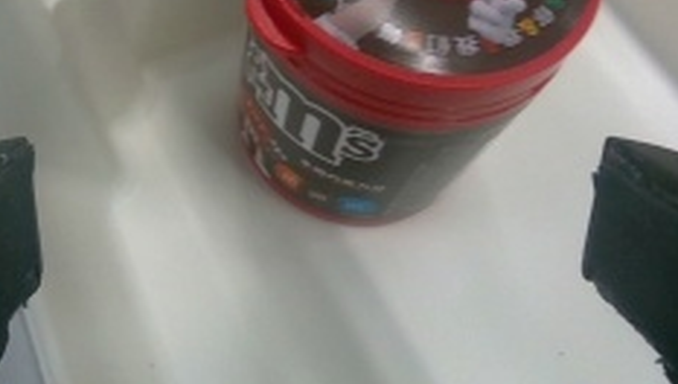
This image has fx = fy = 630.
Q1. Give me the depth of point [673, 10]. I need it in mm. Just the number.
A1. 202

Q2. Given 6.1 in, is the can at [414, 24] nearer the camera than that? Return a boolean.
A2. True

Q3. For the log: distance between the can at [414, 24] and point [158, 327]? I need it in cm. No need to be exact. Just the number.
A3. 9

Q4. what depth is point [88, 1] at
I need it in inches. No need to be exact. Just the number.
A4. 5

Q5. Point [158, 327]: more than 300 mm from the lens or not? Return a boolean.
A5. False

